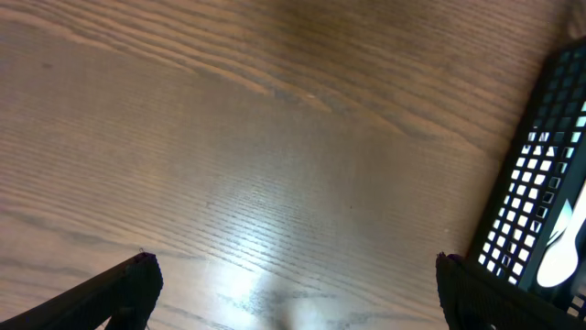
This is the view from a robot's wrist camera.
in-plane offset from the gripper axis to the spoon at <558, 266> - right: 26.6 centimetres, down: 14.9 centimetres
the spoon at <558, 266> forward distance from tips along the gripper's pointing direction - 15.1 centimetres
